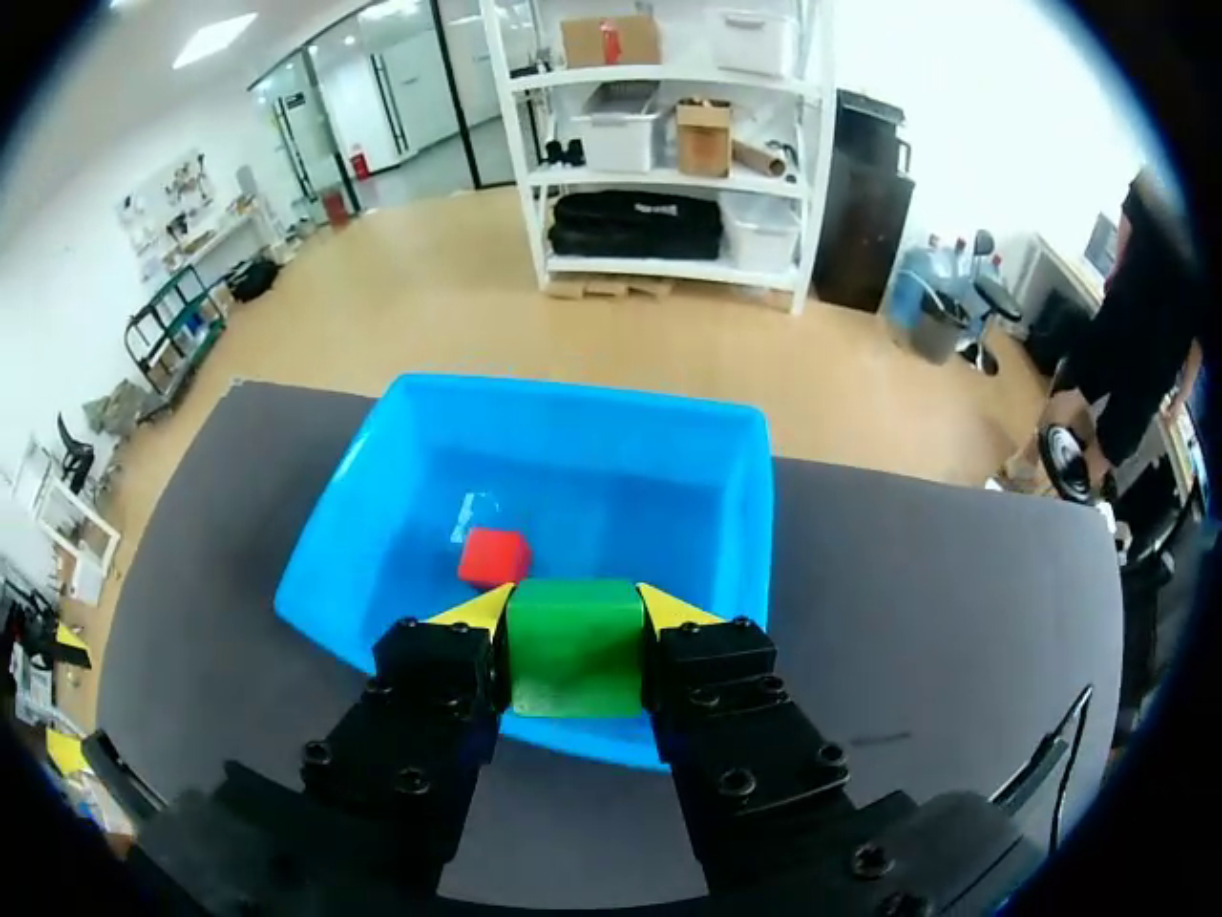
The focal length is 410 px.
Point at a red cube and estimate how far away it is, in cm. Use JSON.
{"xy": [493, 554], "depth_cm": 20.5}
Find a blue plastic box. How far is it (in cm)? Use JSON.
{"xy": [625, 486], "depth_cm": 25.7}
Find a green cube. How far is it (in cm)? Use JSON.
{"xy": [575, 635], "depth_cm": 9.3}
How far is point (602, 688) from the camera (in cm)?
9.2
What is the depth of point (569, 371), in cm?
139.2
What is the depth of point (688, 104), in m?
0.915
